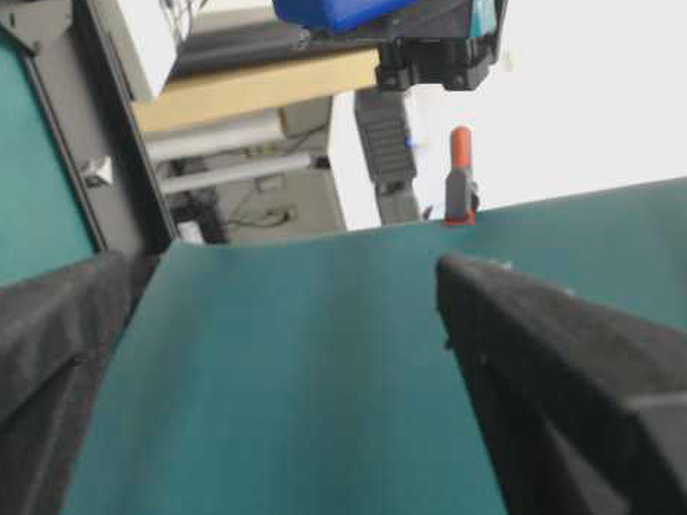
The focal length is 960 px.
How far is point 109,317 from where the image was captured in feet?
0.47

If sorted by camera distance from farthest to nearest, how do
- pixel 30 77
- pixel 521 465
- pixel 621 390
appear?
pixel 30 77
pixel 521 465
pixel 621 390

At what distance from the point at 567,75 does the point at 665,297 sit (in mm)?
1750

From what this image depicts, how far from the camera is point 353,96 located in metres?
2.25

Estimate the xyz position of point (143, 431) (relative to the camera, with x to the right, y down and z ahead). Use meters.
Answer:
(-0.152, 0.132, 0.724)

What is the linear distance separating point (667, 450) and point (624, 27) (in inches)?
95.34

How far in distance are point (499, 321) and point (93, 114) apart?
759mm

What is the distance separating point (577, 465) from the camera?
0.411ft

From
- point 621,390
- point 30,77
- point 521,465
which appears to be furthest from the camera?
point 30,77

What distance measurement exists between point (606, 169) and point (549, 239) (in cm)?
181.5

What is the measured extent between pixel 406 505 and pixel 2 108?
15.89 inches

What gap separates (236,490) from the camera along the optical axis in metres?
0.66

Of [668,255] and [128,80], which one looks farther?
[128,80]

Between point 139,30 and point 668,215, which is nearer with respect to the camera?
point 668,215

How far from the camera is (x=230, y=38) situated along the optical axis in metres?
1.93

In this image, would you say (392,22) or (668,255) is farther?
(668,255)

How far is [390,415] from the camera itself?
0.70 metres

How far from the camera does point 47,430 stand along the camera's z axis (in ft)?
0.42

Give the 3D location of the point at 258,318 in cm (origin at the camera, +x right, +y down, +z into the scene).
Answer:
(-7.4, 5.3, 82.5)

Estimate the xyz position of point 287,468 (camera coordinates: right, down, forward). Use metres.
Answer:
(-0.039, 0.148, 0.674)

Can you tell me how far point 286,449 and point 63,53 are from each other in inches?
14.83

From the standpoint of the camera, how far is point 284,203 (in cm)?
245.5

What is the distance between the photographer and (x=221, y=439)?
0.71 meters
